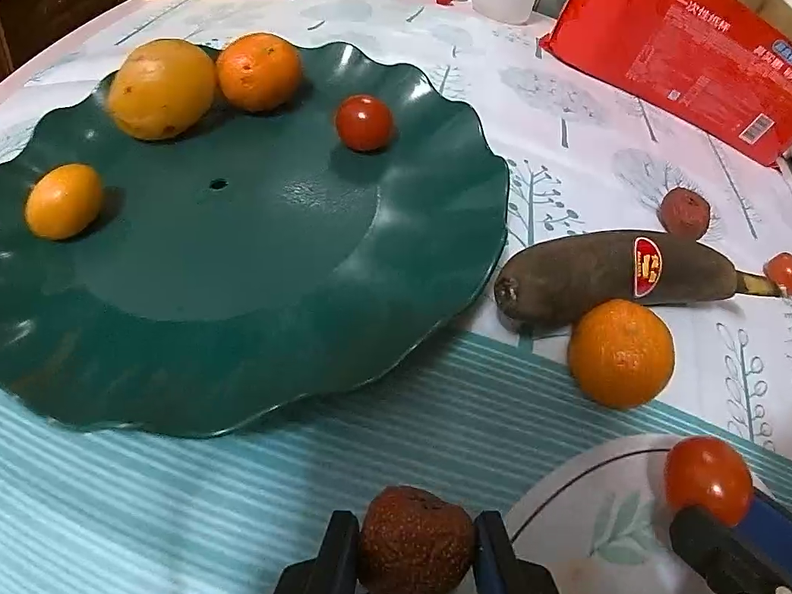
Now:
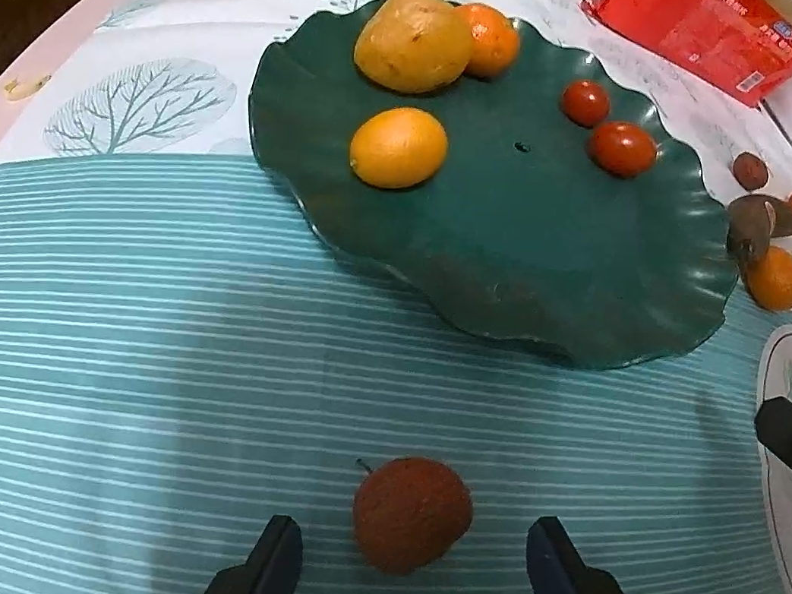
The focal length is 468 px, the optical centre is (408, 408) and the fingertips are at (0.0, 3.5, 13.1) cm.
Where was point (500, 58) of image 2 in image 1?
[253, 89]
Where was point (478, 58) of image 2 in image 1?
[230, 93]
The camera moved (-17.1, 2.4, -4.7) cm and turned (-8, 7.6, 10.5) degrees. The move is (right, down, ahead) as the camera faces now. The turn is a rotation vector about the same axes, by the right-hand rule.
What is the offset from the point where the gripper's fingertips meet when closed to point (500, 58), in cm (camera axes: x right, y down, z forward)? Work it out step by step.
Match in image 1: (253, 89)
Lens distortion: too large to triangulate
Estimated depth ≈ 19.0 cm
Right of the camera ≈ 4.8 cm
Down from the camera ≈ -18.2 cm
Offset = (right, down, depth) - fingertips = (4.8, -18.2, 19.0) - (0.0, 3.5, 13.1) = (4.8, -21.7, 5.9) cm
If I closed now, would that point be between the fingertips? no
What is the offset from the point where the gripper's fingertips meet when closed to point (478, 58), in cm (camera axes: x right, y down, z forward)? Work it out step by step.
Match in image 1: (230, 93)
Lens distortion: too large to triangulate
Estimated depth ≈ 18.9 cm
Right of the camera ≈ 3.6 cm
Down from the camera ≈ -18.0 cm
Offset = (right, down, depth) - fingertips = (3.6, -18.0, 18.9) - (0.0, 3.5, 13.1) = (3.6, -21.5, 5.8) cm
If I closed now, would that point be between the fingertips? no
